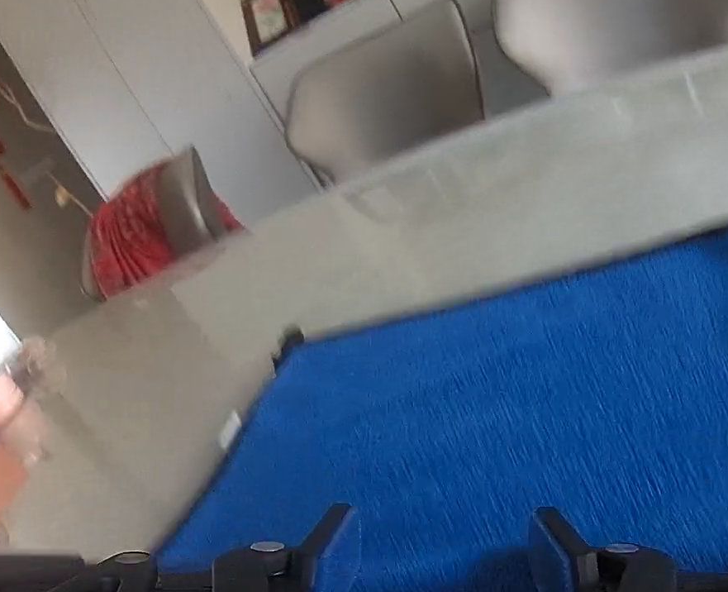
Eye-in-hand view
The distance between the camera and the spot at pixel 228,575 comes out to 8.5 cm.
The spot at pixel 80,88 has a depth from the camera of 173.0 cm.
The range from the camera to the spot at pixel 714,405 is 16.7 cm.
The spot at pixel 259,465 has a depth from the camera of 28.2 cm.
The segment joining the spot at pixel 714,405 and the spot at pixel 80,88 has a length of 198.4 cm.
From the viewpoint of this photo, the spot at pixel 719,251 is 22.3 cm away.
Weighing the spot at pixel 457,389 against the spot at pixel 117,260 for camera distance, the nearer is the spot at pixel 457,389.
